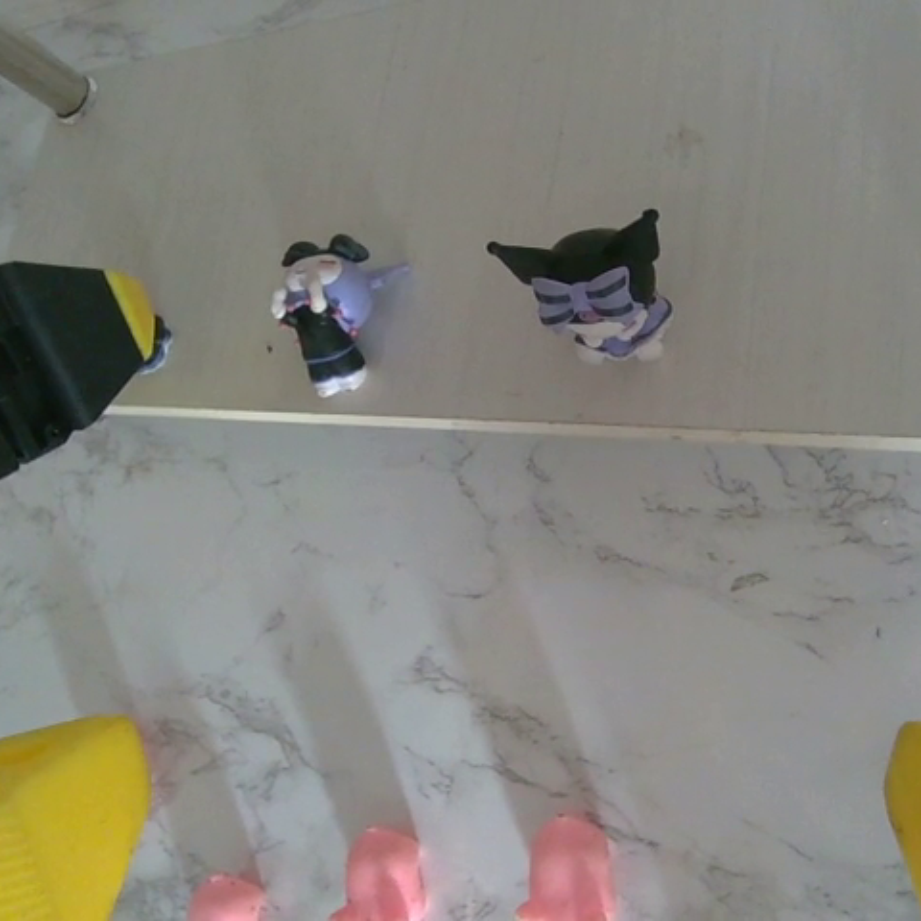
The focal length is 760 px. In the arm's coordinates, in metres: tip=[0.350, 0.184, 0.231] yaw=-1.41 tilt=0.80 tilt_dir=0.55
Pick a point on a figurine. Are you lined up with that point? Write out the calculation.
Figurine: pixel (595, 283)
Where the gripper would land if it went straight down: (728, 719)
Gap right in the picture ≈ -0.015 m
Gap up in the picture ≈ 0.123 m
Picture right, in the arm's axes = (cos(yaw), sin(yaw)) = (cos(-1.41), sin(-1.41)) = (0.160, -0.987)
Picture up, in the arm's axes = (-sin(yaw), cos(yaw)) = (0.987, 0.160)
Move = gap right × picture right + gap up × picture up = -0.015 × (0.160, -0.987) + 0.123 × (0.987, 0.160) = (0.119, 0.034) m
Goal = tip + move = (0.350, 0.184) + (0.119, 0.034) = (0.469, 0.218) m
Distance to move = √(0.119² + 0.034²) = 0.124 m
Lined up (within 0.02 m)? 0.124 ≥ 0.02, so no
